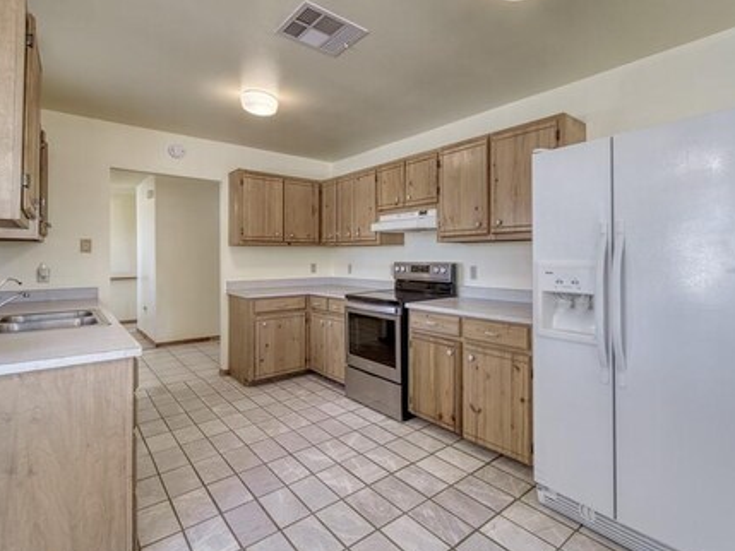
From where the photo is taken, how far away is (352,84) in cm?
291

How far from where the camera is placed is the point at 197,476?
2.63 metres

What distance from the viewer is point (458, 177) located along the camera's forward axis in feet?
9.91

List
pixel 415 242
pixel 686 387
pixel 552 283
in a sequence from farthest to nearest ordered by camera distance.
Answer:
pixel 415 242 → pixel 552 283 → pixel 686 387

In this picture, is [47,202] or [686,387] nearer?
[686,387]

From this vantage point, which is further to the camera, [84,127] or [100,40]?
[84,127]

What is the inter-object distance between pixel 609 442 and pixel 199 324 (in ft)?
19.3

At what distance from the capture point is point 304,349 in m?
4.47

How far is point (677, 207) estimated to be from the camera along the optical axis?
56.1 inches

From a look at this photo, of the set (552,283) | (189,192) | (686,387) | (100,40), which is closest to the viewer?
(686,387)

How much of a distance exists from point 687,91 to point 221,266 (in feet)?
14.7

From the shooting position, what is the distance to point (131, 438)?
5.96 ft

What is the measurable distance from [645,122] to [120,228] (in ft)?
27.5

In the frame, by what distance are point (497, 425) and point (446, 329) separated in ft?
2.35

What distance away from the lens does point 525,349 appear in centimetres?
228

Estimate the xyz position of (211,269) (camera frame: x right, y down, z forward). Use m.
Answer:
(-2.27, -0.13, 6.53)

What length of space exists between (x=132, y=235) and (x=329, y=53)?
6802 mm

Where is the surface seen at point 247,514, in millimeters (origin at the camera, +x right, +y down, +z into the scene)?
(-570, 1209, 2214)

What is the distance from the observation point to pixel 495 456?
258 cm

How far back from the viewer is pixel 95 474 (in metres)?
1.76

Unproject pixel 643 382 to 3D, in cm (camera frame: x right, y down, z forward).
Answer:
(121, 46, 156)

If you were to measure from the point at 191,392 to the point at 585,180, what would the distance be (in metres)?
3.90
